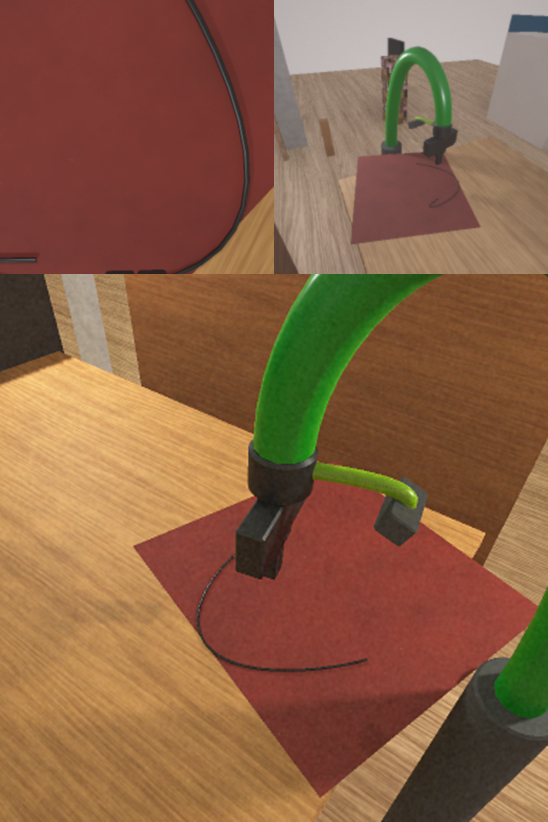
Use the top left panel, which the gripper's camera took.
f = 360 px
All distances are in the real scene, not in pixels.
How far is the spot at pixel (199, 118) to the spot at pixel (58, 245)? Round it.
approximately 12 cm

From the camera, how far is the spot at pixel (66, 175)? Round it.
approximately 20 cm

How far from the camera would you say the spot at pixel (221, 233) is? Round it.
approximately 23 cm

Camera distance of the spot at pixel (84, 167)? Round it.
approximately 20 cm

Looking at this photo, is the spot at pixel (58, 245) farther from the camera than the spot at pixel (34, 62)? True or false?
true

